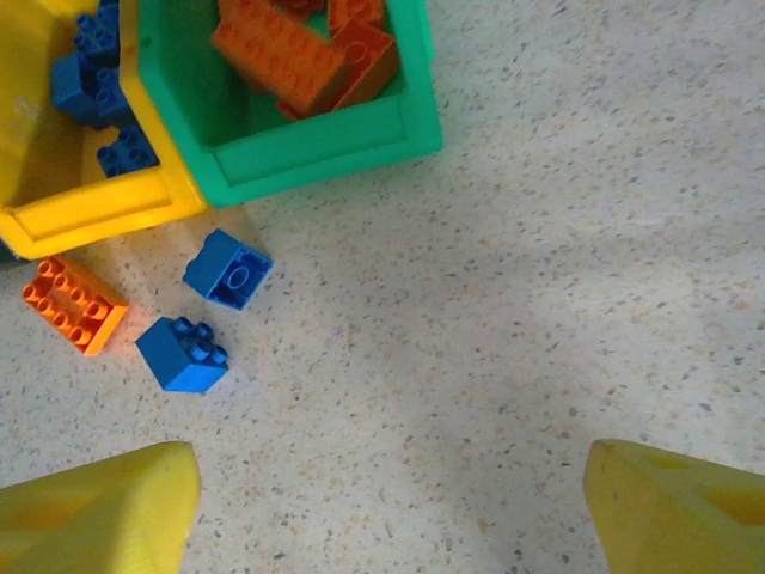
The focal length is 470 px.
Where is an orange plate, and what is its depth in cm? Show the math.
Position in the image: (74, 305)
Endpoints: (55, 327), (95, 274)
Size in pixels = sqrt((95 - 55)**2 + (327 - 274)**2) = 66 px
Actual size ~ 3.6 cm
Distance from the camera = focal length * actual size / size in pixels = 470 * 3.6 / 66 = 25.6 cm
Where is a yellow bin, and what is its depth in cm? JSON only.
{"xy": [84, 215], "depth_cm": 24.3}
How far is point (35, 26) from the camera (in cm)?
29.0
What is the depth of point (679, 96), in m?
0.217
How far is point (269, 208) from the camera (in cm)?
26.1
